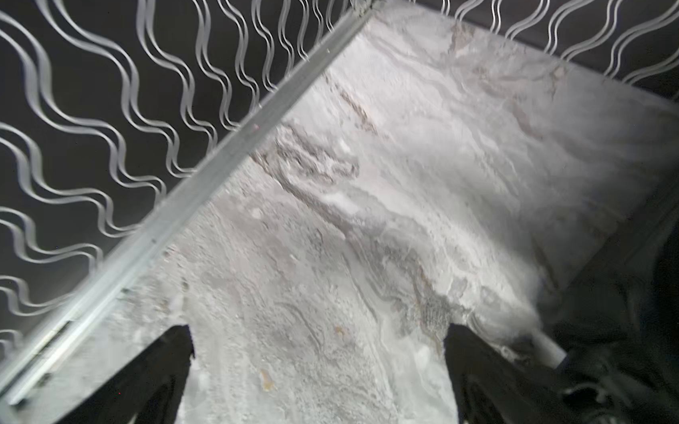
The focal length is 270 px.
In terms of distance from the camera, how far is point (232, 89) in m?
0.296

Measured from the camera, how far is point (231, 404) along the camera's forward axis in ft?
0.639

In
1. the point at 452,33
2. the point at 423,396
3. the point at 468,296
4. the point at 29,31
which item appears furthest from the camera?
the point at 452,33

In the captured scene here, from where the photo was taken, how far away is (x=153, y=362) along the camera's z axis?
0.245ft

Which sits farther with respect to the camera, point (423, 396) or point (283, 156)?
point (283, 156)

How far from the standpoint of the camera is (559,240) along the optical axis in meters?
0.269

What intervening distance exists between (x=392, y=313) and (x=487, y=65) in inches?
13.18

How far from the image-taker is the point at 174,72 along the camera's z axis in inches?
8.92

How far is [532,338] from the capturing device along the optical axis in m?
0.232

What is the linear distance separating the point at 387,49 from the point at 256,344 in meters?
0.370

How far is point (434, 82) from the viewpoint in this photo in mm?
347

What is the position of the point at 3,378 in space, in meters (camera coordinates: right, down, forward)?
(-0.261, 0.121, 0.198)

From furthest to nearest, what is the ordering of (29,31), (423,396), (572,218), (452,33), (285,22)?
(452,33) > (285,22) > (572,218) > (423,396) > (29,31)

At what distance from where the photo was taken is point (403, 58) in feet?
1.192

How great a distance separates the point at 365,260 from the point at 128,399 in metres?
0.196

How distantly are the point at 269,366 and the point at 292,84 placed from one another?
31.4 centimetres

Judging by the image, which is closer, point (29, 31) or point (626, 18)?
point (29, 31)

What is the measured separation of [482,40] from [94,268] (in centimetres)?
54.1

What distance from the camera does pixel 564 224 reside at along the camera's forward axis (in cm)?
27.6

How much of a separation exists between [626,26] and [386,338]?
0.470 metres

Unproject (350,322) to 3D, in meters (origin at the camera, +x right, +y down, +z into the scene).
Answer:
(0.008, 0.083, 0.224)

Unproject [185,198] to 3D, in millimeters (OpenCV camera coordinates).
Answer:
(-165, -14, 276)

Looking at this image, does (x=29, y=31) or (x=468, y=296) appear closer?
(x=29, y=31)
